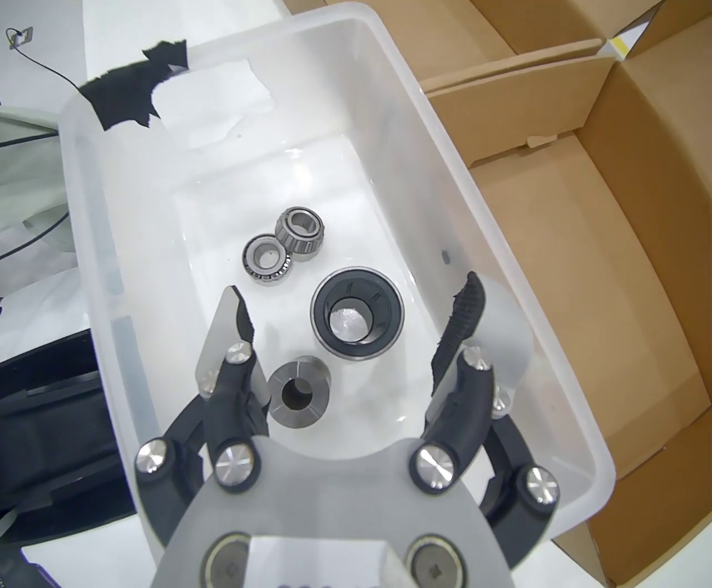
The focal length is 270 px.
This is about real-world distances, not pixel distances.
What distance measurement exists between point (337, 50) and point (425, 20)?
0.191m

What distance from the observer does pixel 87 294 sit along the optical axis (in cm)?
11.9

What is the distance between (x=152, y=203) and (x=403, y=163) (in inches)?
8.18

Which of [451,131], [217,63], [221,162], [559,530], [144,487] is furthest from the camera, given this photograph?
[221,162]

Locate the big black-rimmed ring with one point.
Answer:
[356, 313]

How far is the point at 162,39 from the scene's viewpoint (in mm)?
265

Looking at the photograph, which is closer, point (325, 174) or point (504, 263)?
point (504, 263)

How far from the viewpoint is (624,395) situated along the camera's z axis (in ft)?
0.645

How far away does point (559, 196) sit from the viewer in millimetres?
229

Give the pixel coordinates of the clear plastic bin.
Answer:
[448,162]

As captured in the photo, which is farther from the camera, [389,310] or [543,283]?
[543,283]

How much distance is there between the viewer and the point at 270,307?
210 mm

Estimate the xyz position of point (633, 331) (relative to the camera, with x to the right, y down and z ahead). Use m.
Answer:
(0.242, 0.042, 0.206)

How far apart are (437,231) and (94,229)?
7.54 inches

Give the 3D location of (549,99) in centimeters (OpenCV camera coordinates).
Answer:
(16.4, -14.8, 20.1)

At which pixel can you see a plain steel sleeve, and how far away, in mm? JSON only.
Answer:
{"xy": [299, 400], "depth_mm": 165}

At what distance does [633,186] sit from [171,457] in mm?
354

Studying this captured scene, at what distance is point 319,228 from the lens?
0.205 m

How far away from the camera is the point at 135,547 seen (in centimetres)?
36.4

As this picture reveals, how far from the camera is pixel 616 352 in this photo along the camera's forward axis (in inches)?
8.02
